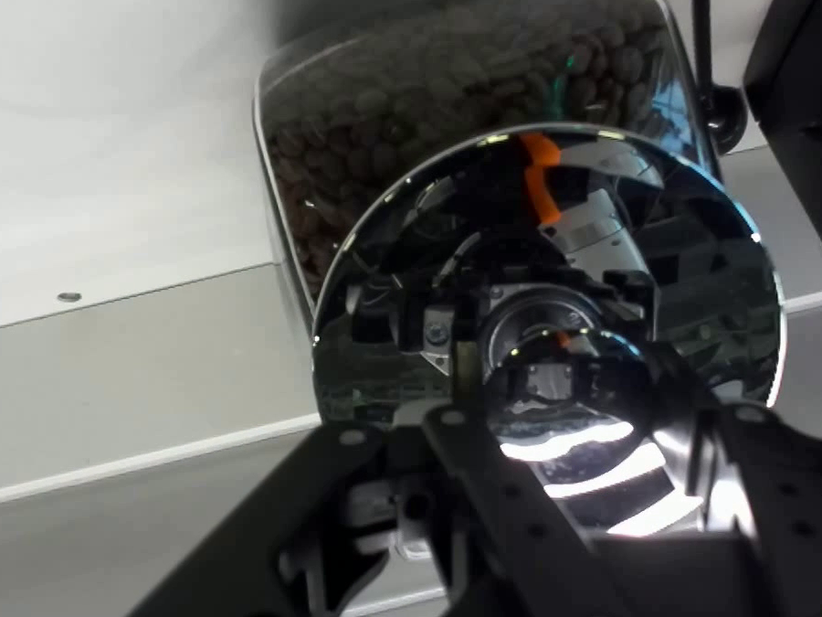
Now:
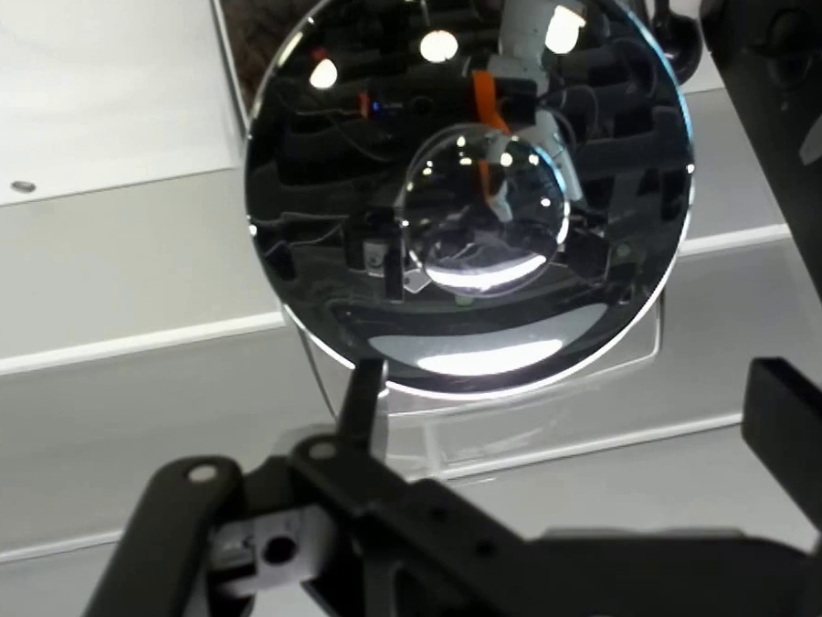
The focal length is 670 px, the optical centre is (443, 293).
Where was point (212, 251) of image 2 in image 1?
[257, 351]
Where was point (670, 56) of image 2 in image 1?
[716, 128]
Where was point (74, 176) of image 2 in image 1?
[117, 283]
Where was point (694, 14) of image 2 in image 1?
[738, 83]
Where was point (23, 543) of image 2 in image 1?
out of view
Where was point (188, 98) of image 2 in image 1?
[228, 205]
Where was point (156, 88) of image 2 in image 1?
[196, 200]
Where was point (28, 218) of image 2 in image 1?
[74, 326]
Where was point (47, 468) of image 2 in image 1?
[105, 583]
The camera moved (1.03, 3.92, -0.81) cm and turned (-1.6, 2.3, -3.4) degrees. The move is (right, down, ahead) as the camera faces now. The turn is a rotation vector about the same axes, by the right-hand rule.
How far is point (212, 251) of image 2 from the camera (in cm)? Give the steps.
Match in image 1: (257, 351)
Lens distortion: small
With the camera's turn undone = (257, 351) rotated by (1.6, -2.3, 3.4) degrees = (225, 321)
Parallax in y = 321 - 251 = 70 px
Pixels from centre = 321 - 293 = 28 px
Depth = (focal length · move down - pixels from centre · move ahead) / parallax = (670 · 3.92 - 28 · (-0.81)) / 70 = (2626.4 - (-22.68)) / 70 = 2649.08 / 70 = 37.8 cm
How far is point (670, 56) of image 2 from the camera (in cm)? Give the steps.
Match in image 1: (716, 128)
Lens distortion: small
With the camera's turn undone = (716, 128) rotated by (1.6, -2.3, 3.4) degrees = (697, 126)
Parallax in y = 126 - 56 = 70 px
Pixels from centre = 126 - 293 = -167 px
Depth = (focal length · move down - pixels from centre · move ahead) / parallax = (670 · 3.92 - (-167) · (-0.81)) / 70 = (2626.4 - 135.27) / 70 = 2491.13 / 70 = 35.6 cm
